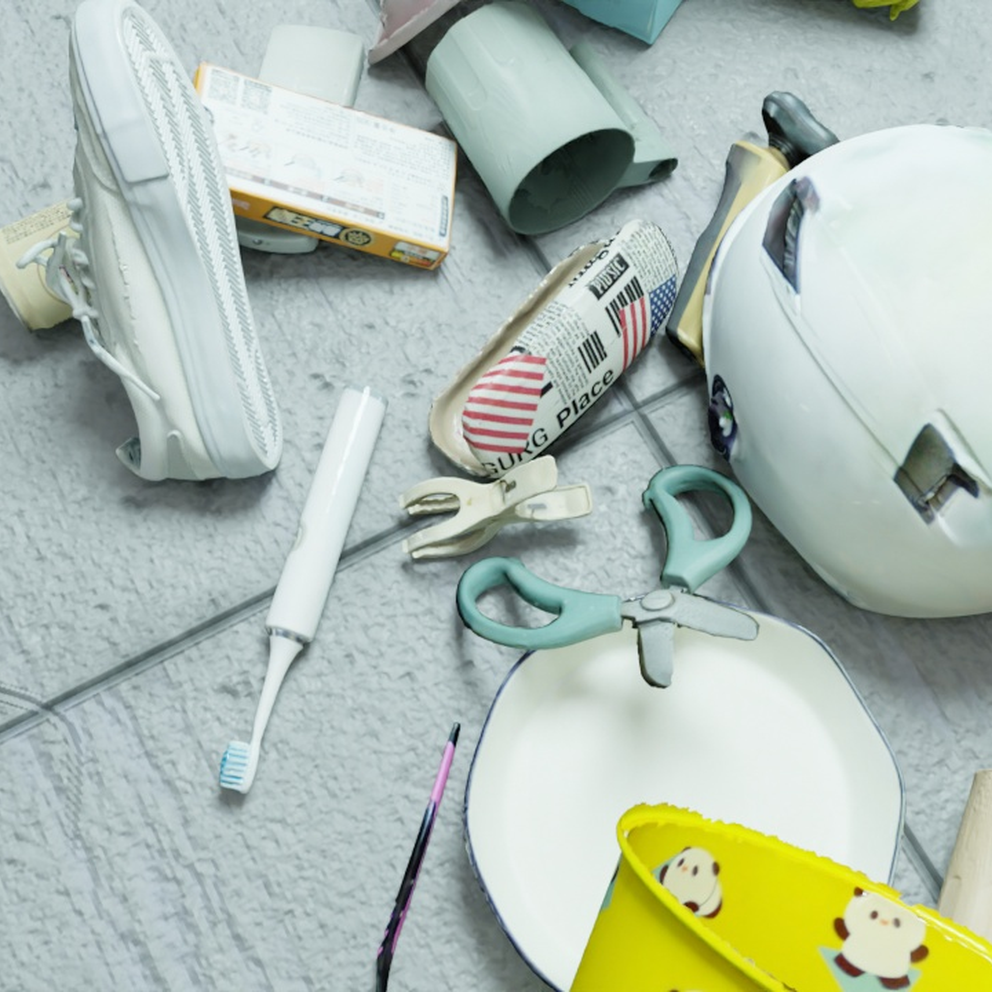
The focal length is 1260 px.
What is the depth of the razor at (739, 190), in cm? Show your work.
Edge pixels: (807, 106), (665, 332)
Actual size parallel to the image plane: about 15.0 cm
Apparent size = sqrt((807 - 665)^2 + (332 - 106)^2) = 267 px
Depth = focal length * actual size / apparent size = 1260 * 15.0 / 267 = 70.8 cm
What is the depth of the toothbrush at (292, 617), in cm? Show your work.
Edge pixels: (370, 390), (236, 793)
Actual size parallel to the image plane: about 22.0 cm
Apparent size = sqrt((370 - 236)^2 + (793 - 390)^2) = 425 px
Depth = focal length * actual size / apparent size = 1260 * 22.0 / 425 = 65.2 cm
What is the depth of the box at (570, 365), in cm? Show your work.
Edge pixels: (667, 238), (452, 462)
Actual size parallel to the image plane: about 16.4 cm
Apparent size = sqrt((667 - 452)^2 + (462 - 238)^2) = 310 px
Depth = focal length * actual size / apparent size = 1260 * 16.4 / 310 = 66.7 cm
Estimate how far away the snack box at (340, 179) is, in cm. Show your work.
Edge pixels: (194, 85), (457, 166)
Actual size parallel to the image plane: about 15.3 cm
Apparent size = sqrt((457 - 194)^2 + (166 - 85)^2) = 275 px
Depth = focal length * actual size / apparent size = 1260 * 15.3 / 275 = 70.1 cm
